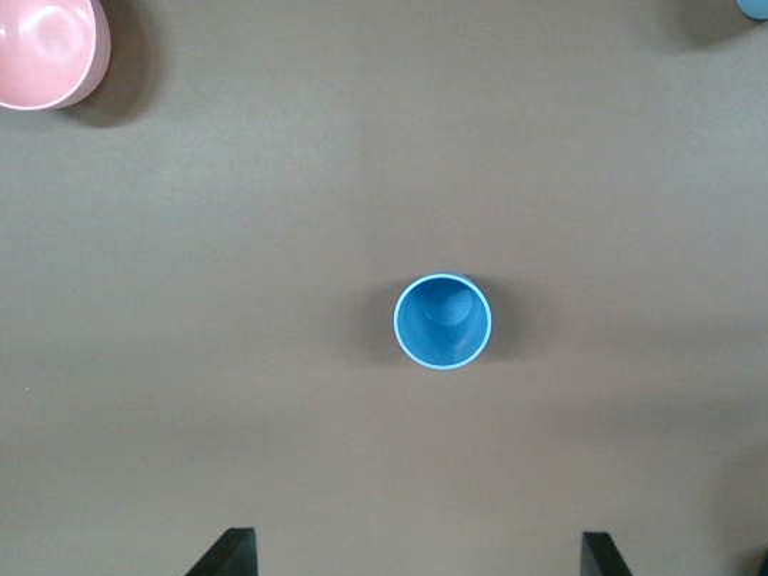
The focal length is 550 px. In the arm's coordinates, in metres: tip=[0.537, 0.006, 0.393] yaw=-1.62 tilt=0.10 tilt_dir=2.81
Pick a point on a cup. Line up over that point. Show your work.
Cup: at (443, 314)
Going straight down, the gripper lands at: (456, 321)
Gap right in the image ≈ -0.012 m
Gap up in the image ≈ 0.007 m
Image right, in the arm's axes = (cos(yaw), sin(yaw)) = (cos(-1.62), sin(-1.62)) = (-0.049, -0.999)
Image up, in the arm's axes = (-sin(yaw), cos(yaw)) = (0.999, -0.049)
Move = gap right × image right + gap up × image up = -0.012 × (-0.049, -0.999) + 0.007 × (0.999, -0.049) = (0.008, 0.012) m
Target = tip + move = (0.537, 0.006) + (0.008, 0.012) = (0.545, 0.018) m
Distance to move = √(0.008² + 0.012²) = 0.014 m
Lined up already (within 0.02 m)? 0.014 < 0.02, so yes
